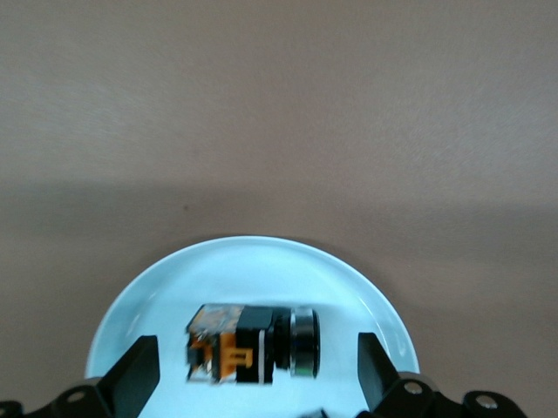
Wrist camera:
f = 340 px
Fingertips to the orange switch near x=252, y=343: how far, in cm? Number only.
0.4
